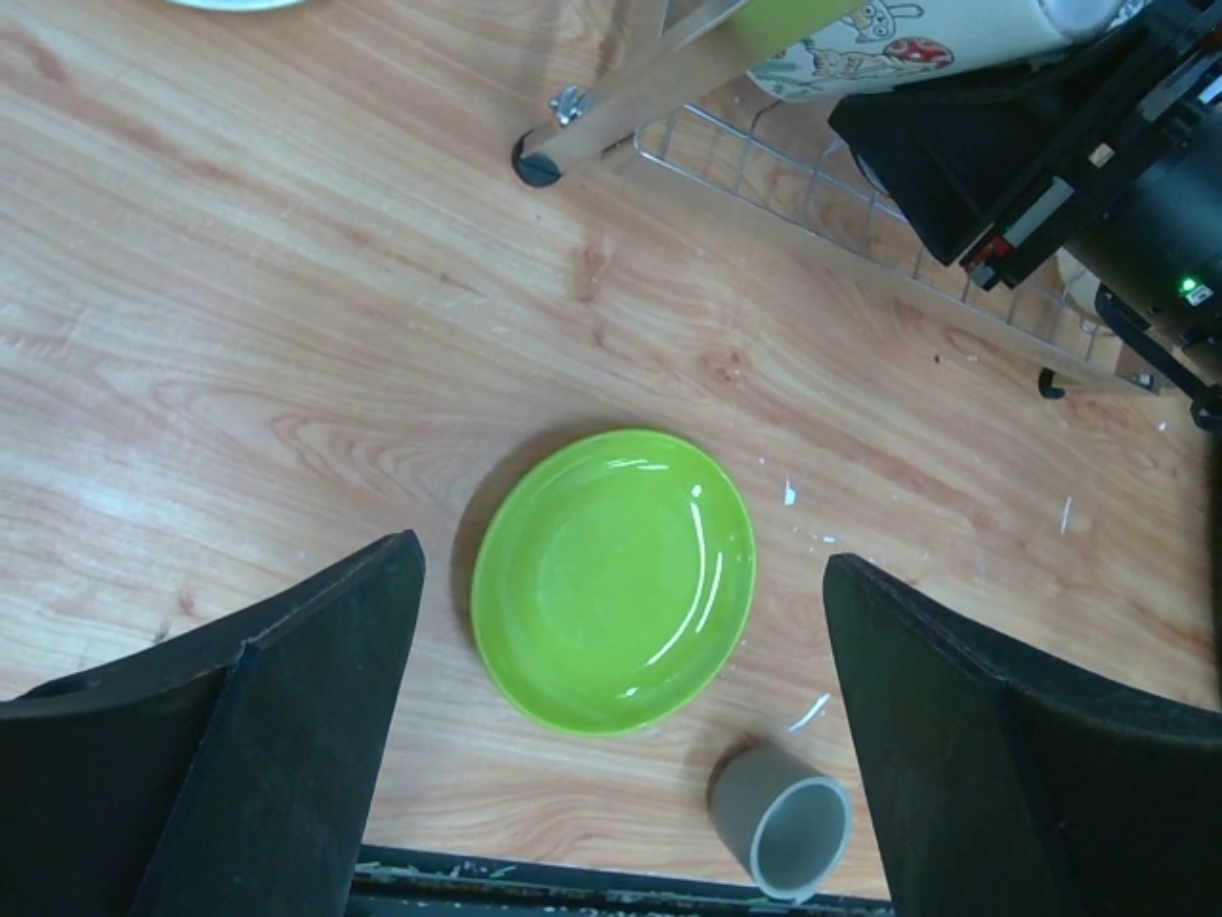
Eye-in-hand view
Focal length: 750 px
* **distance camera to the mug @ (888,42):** 248 mm
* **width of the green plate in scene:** 149 mm
